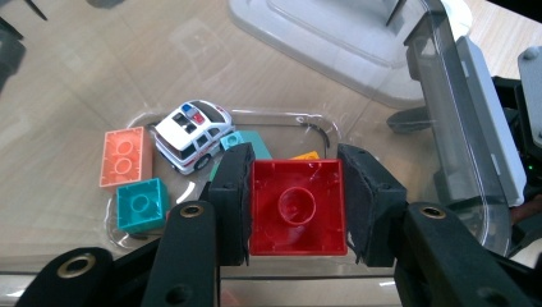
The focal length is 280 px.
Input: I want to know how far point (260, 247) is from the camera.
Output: I'd say 92mm.
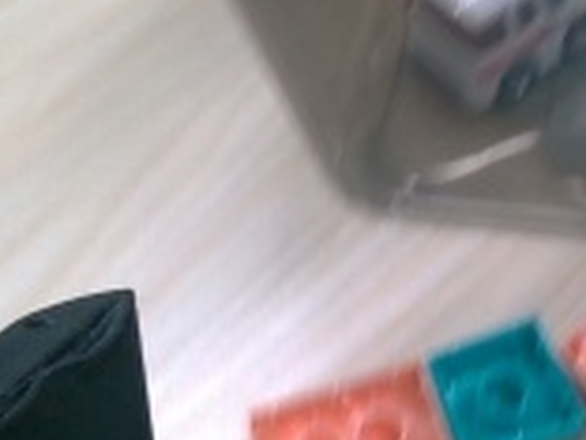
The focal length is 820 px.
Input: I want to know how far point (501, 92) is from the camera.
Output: I'd say 190mm.
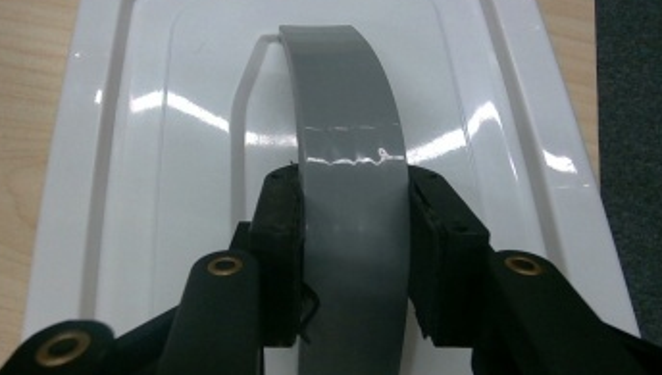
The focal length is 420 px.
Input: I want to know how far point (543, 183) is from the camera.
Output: I'd say 152mm.
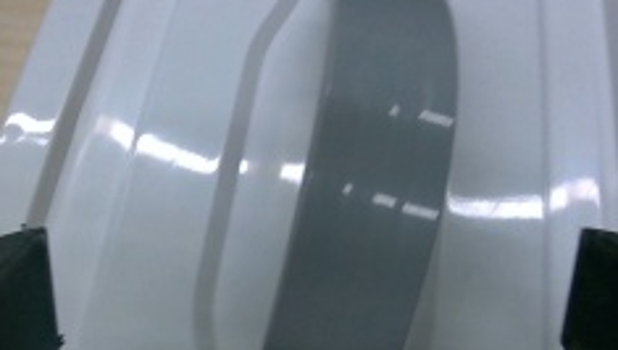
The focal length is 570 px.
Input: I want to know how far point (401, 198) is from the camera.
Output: I'd say 101mm.
